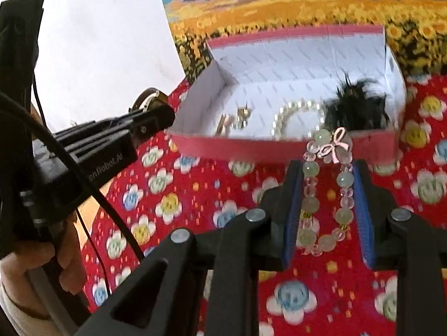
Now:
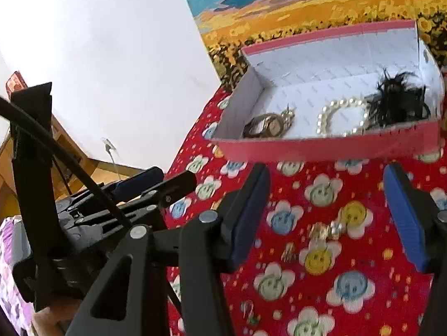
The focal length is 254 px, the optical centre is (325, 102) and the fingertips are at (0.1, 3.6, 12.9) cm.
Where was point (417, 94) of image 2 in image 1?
[377, 103]
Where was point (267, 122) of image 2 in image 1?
[224, 119]
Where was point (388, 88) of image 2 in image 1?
[347, 94]
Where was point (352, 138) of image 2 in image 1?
[306, 142]
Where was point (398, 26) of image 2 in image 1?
[365, 31]
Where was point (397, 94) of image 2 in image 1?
[357, 101]
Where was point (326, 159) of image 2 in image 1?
[277, 162]
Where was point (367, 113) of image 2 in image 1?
[324, 118]
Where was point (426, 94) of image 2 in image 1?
[388, 103]
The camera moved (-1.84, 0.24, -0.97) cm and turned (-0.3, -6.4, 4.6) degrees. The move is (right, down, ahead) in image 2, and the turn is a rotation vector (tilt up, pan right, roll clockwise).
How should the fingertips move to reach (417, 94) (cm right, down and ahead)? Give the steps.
Match in image 1: (377, 103)
Lens distortion: too large to triangulate
Depth by eye: about 28.3 cm
Right of the camera: about 10.7 cm
Down from the camera: about -1.0 cm
From the fingertips = (right, down, depth) - fingertips = (10.7, -1.0, 28.3) - (0.1, 3.6, 12.9) = (10.6, -4.6, 15.4) cm
Between the fingers? no
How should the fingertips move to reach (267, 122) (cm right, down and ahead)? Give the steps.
Match in image 1: (224, 119)
Lens distortion: too large to triangulate
Depth by eye: about 35.2 cm
Right of the camera: about -8.3 cm
Down from the camera: about 2.8 cm
From the fingertips = (right, down, depth) - fingertips = (-8.3, 2.8, 35.2) - (0.1, 3.6, 12.9) = (-8.4, -0.8, 22.3) cm
Between the fingers? no
